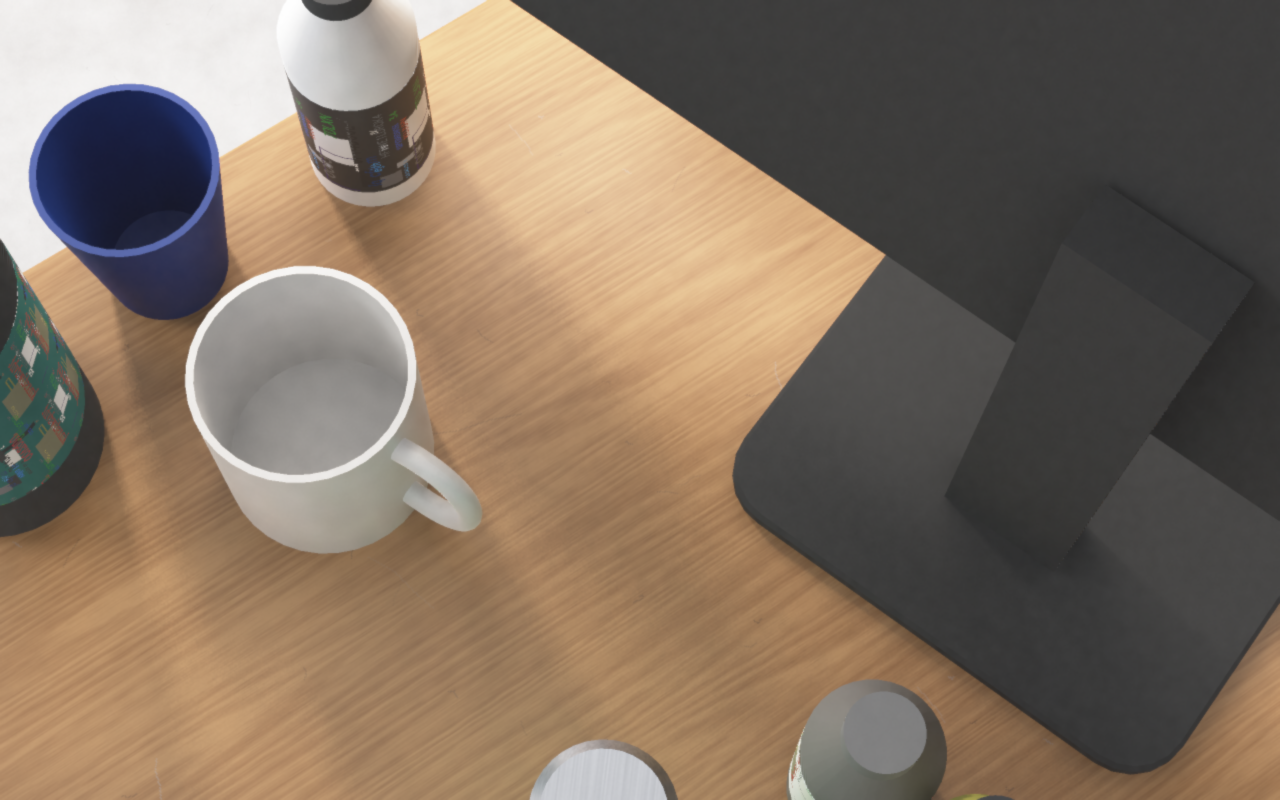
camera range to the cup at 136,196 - 39.8 in
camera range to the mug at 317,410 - 39.2 in
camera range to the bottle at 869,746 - 33.0 in
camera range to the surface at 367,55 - 36.1 in
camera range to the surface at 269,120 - 74.5 in
